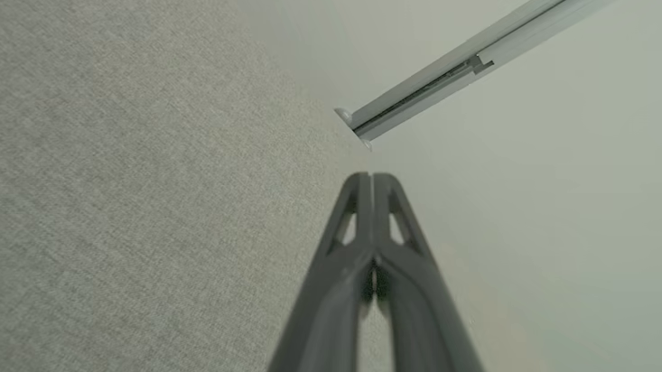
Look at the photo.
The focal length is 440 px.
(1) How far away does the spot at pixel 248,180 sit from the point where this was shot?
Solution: 28.9 cm
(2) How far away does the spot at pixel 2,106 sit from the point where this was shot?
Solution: 19.1 cm
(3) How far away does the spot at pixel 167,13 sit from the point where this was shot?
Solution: 30.8 cm
